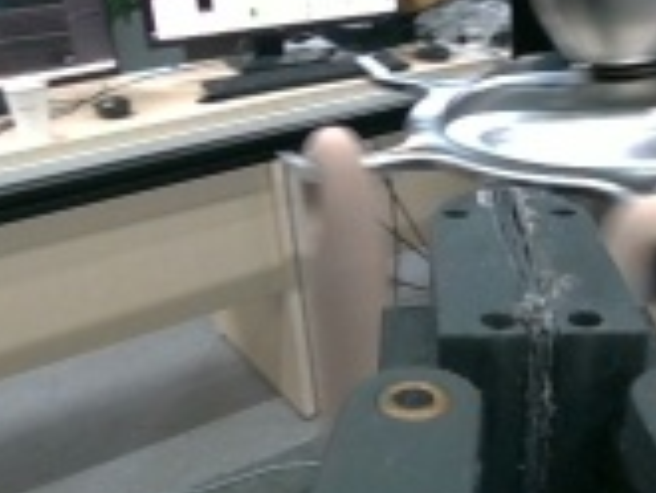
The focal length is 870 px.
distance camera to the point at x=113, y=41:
1.9 m.
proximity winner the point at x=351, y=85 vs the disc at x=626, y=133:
The disc at x=626, y=133.
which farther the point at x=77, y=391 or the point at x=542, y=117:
The point at x=77, y=391.
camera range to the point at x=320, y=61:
1.9 m.
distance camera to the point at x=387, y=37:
2.1 m.
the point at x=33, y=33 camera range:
1.8 m.
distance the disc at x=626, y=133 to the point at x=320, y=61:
1.8 m.
